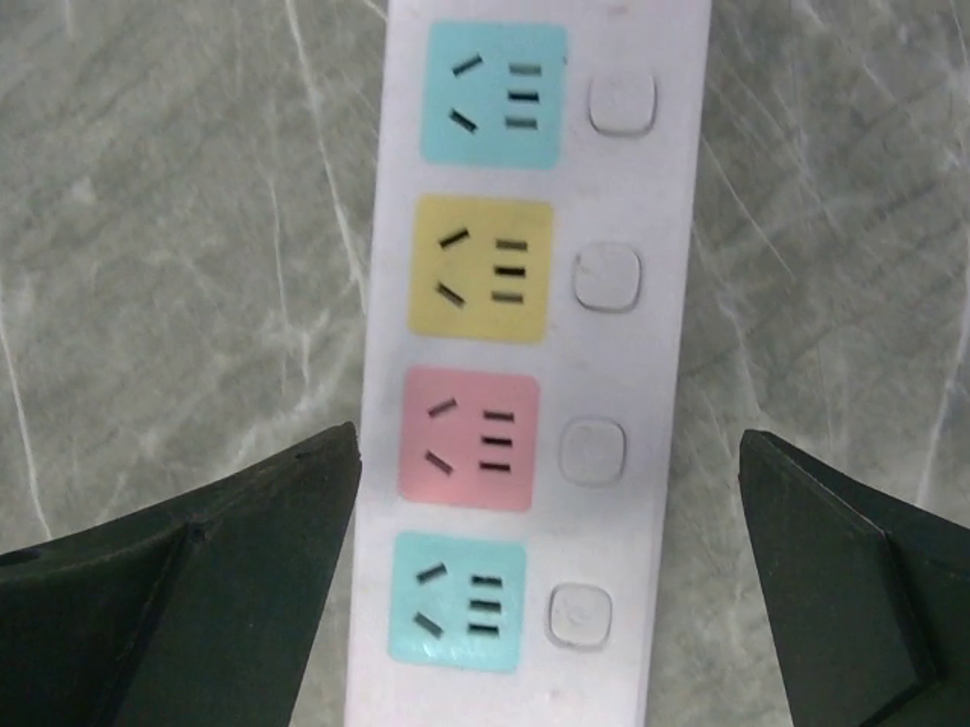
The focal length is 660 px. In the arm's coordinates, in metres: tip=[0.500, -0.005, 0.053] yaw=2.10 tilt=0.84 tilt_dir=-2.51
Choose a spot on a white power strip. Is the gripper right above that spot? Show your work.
White power strip: at (526, 349)
Where the gripper would land: (556, 435)
Gap right in the picture ≈ -0.006 m
Gap up in the picture ≈ 0.021 m
Picture right, in the arm's axes = (cos(yaw), sin(yaw)) = (cos(2.10), sin(2.10)) = (-0.505, 0.863)
Picture up, in the arm's axes = (-sin(yaw), cos(yaw)) = (-0.863, -0.505)
Move = gap right * picture right + gap up * picture up = -0.006 * (-0.505, 0.863) + 0.021 * (-0.863, -0.505) = (-0.015, -0.016) m
New position = tip + move = (0.500, -0.005) + (-0.015, -0.016) = (0.485, -0.021) m
Length of the move = sqrt((-0.015)^2 + (-0.016)^2) = 0.022 m
Lined up (within 0.02 m)? 0.022 >= 0.02, so no
